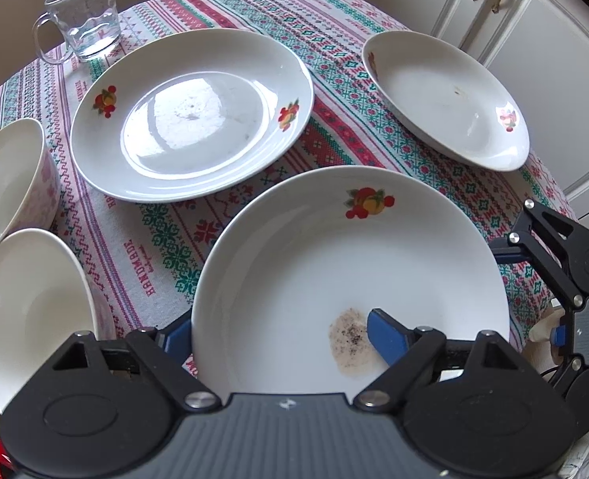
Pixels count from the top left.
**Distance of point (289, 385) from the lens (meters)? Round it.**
Approx. 0.14 meters.

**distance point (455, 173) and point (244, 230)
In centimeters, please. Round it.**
Approx. 19 centimeters.

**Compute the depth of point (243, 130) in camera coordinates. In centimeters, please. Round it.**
Approx. 21 centimeters.

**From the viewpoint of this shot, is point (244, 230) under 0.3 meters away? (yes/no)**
Yes.

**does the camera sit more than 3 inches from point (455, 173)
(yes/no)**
Yes.

